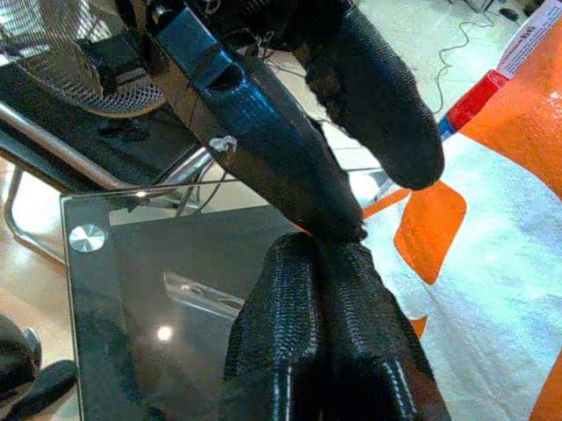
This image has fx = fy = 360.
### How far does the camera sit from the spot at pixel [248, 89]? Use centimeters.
7.2

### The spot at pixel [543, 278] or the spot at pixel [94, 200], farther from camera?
spot at pixel [94, 200]

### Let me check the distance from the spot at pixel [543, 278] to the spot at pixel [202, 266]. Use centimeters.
27.6

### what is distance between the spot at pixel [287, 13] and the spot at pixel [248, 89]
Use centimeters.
4.5

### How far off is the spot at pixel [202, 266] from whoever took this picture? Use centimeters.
35.4

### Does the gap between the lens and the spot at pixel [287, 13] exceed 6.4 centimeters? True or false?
True

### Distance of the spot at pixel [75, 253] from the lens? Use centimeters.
31.2

